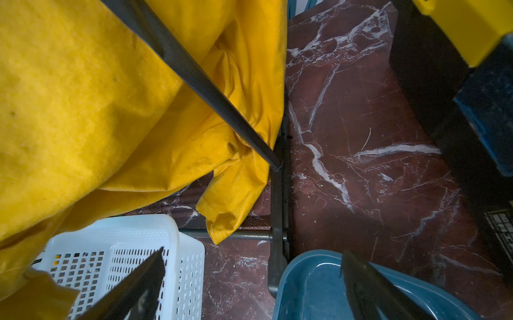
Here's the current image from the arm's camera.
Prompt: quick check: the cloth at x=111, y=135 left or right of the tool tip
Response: left

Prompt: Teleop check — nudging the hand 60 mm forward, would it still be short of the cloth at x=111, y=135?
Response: nope

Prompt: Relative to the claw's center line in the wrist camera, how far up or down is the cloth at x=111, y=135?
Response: 54 mm up

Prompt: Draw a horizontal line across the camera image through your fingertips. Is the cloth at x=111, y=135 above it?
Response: yep

